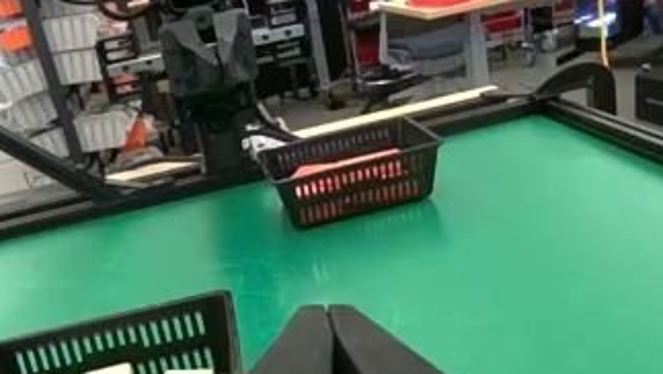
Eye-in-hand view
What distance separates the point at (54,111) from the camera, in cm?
280.4 cm

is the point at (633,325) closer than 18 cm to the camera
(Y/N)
N

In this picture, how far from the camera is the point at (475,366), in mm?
374 mm

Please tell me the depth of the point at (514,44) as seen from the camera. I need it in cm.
505.9 cm

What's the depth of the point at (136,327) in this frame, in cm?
37.6 cm

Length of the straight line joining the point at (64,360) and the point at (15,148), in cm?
37.8 cm

